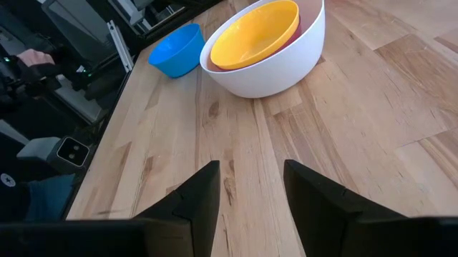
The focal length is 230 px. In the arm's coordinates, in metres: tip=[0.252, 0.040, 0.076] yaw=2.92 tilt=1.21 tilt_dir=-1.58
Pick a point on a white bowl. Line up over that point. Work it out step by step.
White bowl: pixel (261, 79)
Where the gripper would land: (310, 237)
Gap right in the picture ~ -0.003 m
Gap up in the picture ~ 0.149 m
Picture right, in the arm's axes = (cos(yaw), sin(yaw)) = (cos(2.92), sin(2.92)) = (-0.976, 0.220)
Picture up, in the arm's axes = (-sin(yaw), cos(yaw)) = (-0.220, -0.976)
Move = gap right * picture right + gap up * picture up = -0.003 * (-0.976, 0.220) + 0.149 * (-0.220, -0.976) = (-0.030, -0.146) m
Target = tip + move = (0.252, 0.040) + (-0.030, -0.146) = (0.222, -0.106) m
Length of the move = sqrt((-0.030)**2 + (-0.146)**2) = 0.149 m
Lined up already (within 0.02 m)? 0.149 >= 0.02, so no
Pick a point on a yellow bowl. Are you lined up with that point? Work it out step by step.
Yellow bowl: pixel (256, 35)
Where the gripper would land: (310, 237)
Gap right in the picture ~ -0.001 m
Gap up in the picture ~ 0.271 m
Picture right, in the arm's axes = (cos(yaw), sin(yaw)) = (cos(2.92), sin(2.92)) = (-0.976, 0.220)
Picture up, in the arm's axes = (-sin(yaw), cos(yaw)) = (-0.220, -0.976)
Move = gap right * picture right + gap up * picture up = -0.001 * (-0.976, 0.220) + 0.271 * (-0.220, -0.976) = (-0.059, -0.265) m
Target = tip + move = (0.252, 0.040) + (-0.059, -0.265) = (0.193, -0.225) m
Length of the move = sqrt((-0.059)**2 + (-0.265)**2) = 0.271 m
Lined up (within 0.02 m)? 0.271 >= 0.02, so no
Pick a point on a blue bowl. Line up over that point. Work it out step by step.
Blue bowl: pixel (175, 54)
Where the gripper would land: (310, 237)
Gap right in the picture ~ -0.141 m
Gap up in the picture ~ 0.313 m
Picture right, in the arm's axes = (cos(yaw), sin(yaw)) = (cos(2.92), sin(2.92)) = (-0.976, 0.220)
Picture up, in the arm's axes = (-sin(yaw), cos(yaw)) = (-0.220, -0.976)
Move = gap right * picture right + gap up * picture up = -0.141 * (-0.976, 0.220) + 0.313 * (-0.220, -0.976) = (0.069, -0.337) m
Target = tip + move = (0.252, 0.040) + (0.069, -0.337) = (0.321, -0.297) m
Length of the move = sqrt(0.069**2 + (-0.337)**2) = 0.344 m
Lined up already (within 0.02 m)? 0.344 >= 0.02, so no
